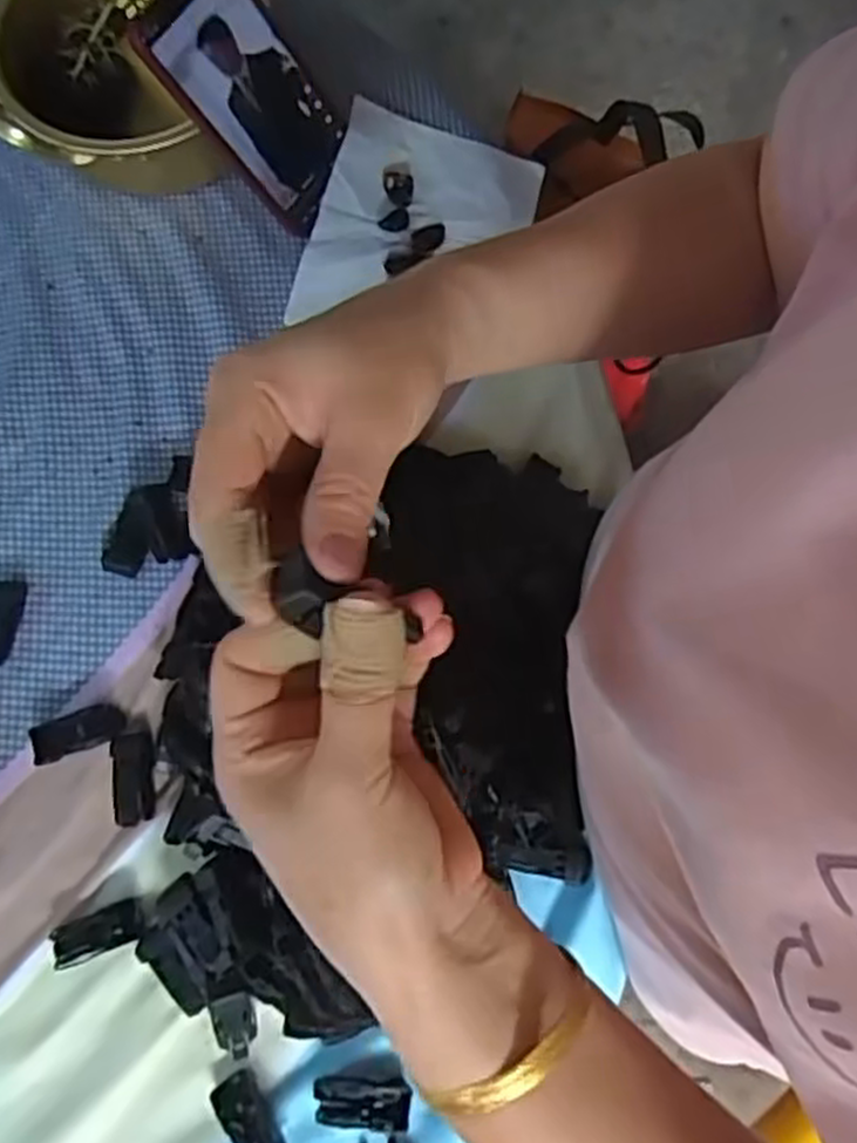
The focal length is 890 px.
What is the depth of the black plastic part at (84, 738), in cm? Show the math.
Edges: (31, 748), (128, 715)
True span ~ 5.7 cm
Apparent span = sqrt((128 - 31)**2 + (748 - 715)**2) = 102 px
Distance from the camera = focal length * true span / apparent span = 890 * 5.7 / 102 = 49.7 cm
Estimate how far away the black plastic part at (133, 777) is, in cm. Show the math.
Edges: (132, 726), (136, 827)
True span ~ 5.5 cm
Apparent span = sqrt((136 - 132)**2 + (827 - 726)**2) = 101 px
Distance from the camera = focal length * true span / apparent span = 890 * 5.5 / 101 = 48.5 cm
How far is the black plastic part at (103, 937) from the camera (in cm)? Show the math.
Edges: (52, 950), (143, 915)
True span ~ 5.0 cm
Apparent span = sqrt((143 - 52)**2 + (950 - 915)**2) = 97 px
Distance from the camera = focal length * true span / apparent span = 890 * 5.0 / 97 = 45.9 cm
